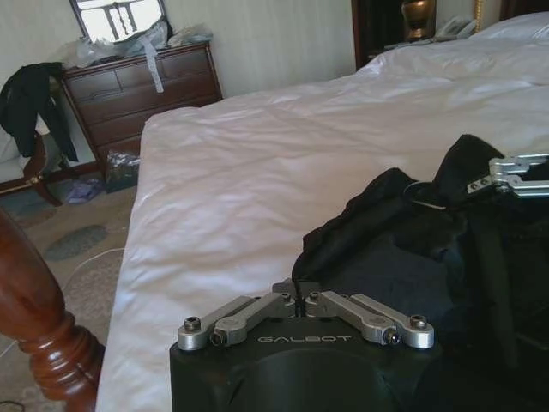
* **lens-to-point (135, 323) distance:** 0.37 metres
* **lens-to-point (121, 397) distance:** 0.29 metres
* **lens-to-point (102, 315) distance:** 1.36 metres
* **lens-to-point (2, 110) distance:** 2.28 metres
